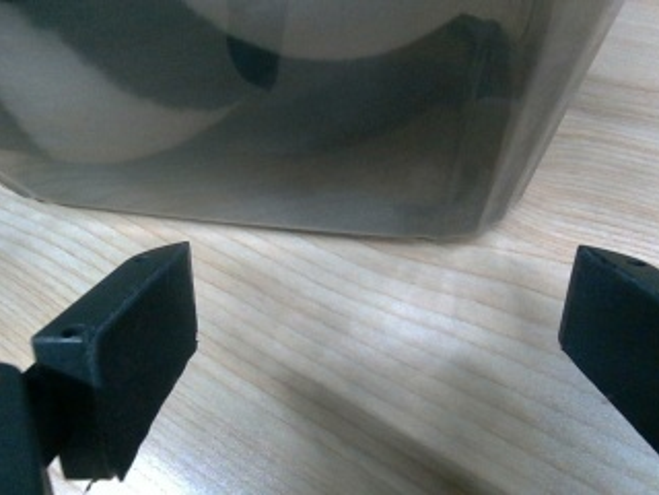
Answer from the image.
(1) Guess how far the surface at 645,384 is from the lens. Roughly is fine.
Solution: 0.07m.
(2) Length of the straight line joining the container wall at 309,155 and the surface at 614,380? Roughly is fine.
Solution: 0.07m.
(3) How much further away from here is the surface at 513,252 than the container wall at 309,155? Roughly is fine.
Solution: 0.05m.
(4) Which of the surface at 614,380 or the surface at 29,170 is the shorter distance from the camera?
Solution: The surface at 614,380.
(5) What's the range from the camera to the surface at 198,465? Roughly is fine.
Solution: 0.12m.
